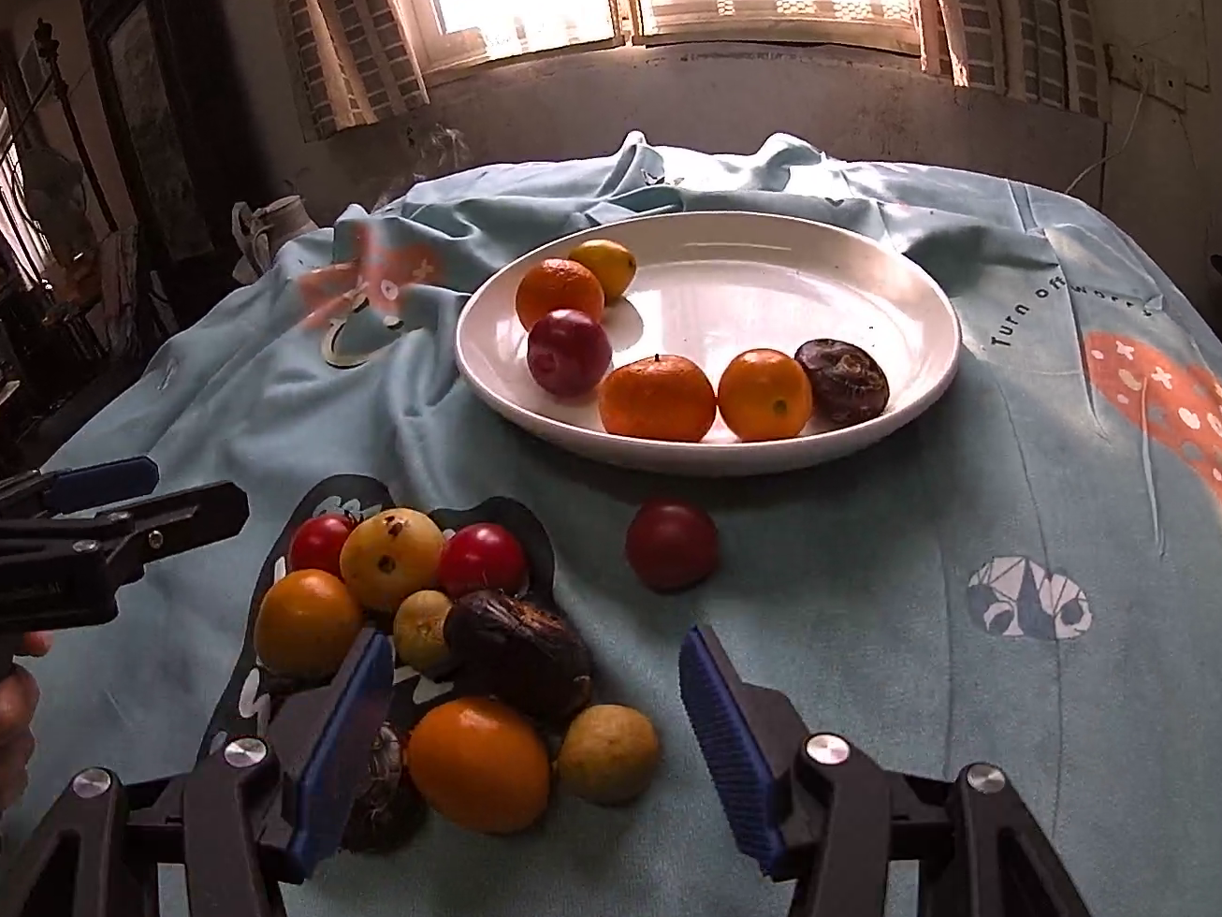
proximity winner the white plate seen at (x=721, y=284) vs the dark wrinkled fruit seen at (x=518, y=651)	dark wrinkled fruit
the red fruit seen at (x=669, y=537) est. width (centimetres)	3
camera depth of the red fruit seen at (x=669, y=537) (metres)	0.18
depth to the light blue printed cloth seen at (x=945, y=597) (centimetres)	15
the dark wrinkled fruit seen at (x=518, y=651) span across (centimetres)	3
